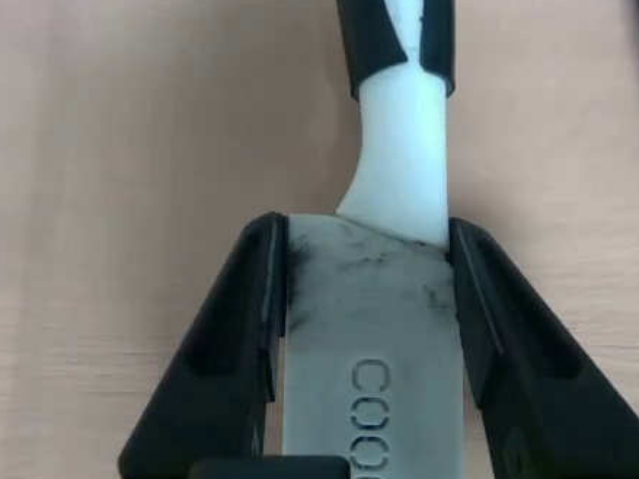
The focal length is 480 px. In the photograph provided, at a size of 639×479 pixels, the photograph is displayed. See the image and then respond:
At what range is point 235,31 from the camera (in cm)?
19.8

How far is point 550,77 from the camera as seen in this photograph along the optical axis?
181 mm

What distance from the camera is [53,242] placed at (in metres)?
0.174

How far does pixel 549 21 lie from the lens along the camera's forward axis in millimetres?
188

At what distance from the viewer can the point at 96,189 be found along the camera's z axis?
18.0 centimetres

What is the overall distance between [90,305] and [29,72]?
10.5 centimetres

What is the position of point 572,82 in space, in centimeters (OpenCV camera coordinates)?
(9.7, -6.0, 17.9)

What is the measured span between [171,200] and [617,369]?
0.163 metres

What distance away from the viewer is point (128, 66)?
196 mm

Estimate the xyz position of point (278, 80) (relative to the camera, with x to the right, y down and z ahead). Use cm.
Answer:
(-1.6, -6.3, 18.9)

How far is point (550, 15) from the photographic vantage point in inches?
7.42

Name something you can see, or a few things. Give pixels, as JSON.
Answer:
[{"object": "knife", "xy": [377, 348]}]

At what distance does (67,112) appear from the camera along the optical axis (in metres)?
0.191

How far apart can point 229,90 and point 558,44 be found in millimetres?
131

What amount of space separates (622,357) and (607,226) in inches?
1.76
